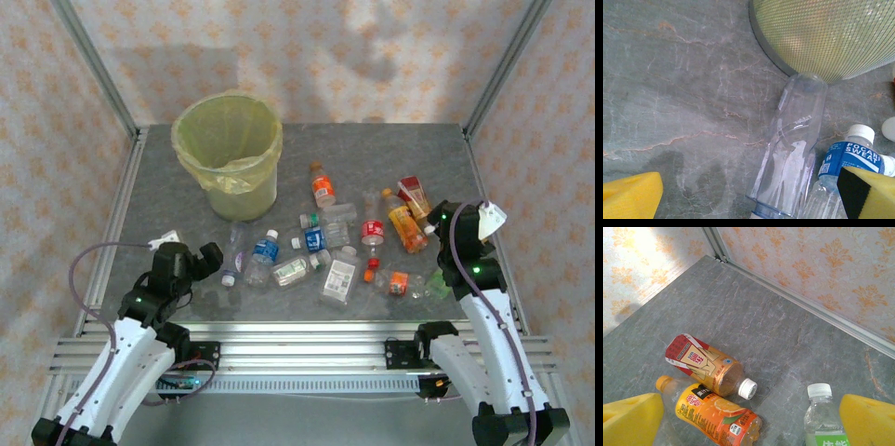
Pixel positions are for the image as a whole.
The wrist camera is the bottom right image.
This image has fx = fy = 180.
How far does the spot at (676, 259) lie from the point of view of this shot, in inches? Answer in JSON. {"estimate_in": 21.4}
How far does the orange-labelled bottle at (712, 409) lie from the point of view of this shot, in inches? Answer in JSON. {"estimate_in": 10.2}
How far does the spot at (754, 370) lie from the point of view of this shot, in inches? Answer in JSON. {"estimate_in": 13.2}
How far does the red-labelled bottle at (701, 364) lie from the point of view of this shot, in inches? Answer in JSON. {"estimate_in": 11.7}
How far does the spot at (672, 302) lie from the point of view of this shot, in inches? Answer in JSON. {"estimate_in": 20.1}
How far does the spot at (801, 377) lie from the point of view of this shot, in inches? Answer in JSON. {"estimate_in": 12.0}
